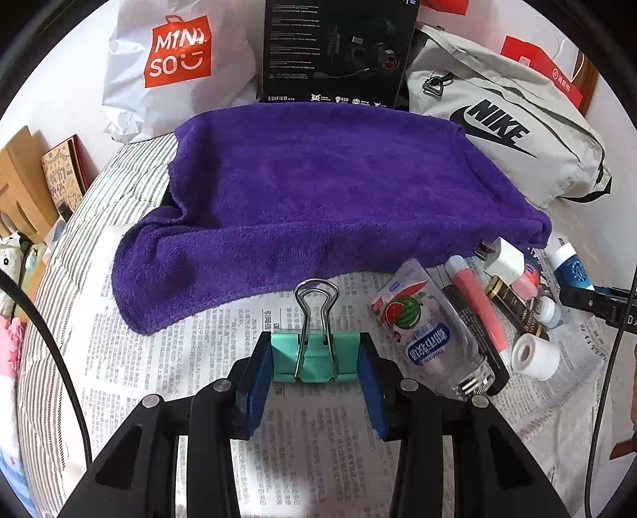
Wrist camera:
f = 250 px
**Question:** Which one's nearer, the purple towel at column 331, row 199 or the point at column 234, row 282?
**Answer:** the point at column 234, row 282

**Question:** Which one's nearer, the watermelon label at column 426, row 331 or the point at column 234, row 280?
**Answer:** the watermelon label at column 426, row 331

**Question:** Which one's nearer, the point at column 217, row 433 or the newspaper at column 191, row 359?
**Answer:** the point at column 217, row 433

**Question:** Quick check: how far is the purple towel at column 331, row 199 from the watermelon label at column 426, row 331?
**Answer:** 12.3 cm

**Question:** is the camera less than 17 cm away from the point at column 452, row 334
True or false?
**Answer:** true

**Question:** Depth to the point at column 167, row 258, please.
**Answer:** 10.9 cm

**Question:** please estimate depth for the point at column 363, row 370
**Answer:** 9.7 cm

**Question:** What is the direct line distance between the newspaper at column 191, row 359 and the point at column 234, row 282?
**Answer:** 5.0 cm

